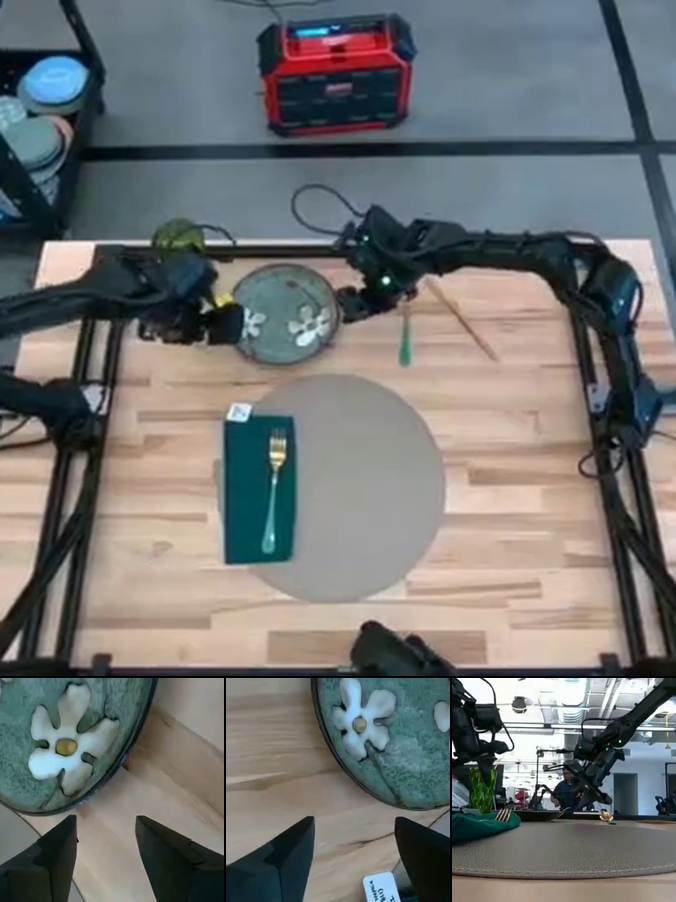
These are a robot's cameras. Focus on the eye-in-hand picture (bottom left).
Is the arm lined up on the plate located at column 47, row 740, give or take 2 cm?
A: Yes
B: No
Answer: B
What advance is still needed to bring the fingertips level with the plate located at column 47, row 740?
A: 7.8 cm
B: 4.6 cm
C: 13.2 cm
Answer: A
